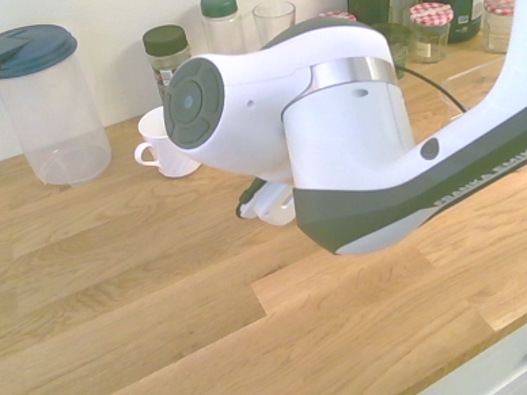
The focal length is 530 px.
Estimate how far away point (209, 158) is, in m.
0.403
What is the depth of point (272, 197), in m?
0.551
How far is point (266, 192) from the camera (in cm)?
55.5
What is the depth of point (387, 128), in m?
0.377
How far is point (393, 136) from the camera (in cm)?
37.7
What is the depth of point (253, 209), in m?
0.562
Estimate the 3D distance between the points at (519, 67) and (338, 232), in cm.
16.2
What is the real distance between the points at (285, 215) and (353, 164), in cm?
25.4
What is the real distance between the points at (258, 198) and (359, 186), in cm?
22.5
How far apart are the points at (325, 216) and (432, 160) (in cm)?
8.6
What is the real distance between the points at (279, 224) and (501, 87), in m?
0.370
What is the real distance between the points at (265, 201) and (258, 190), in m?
0.017
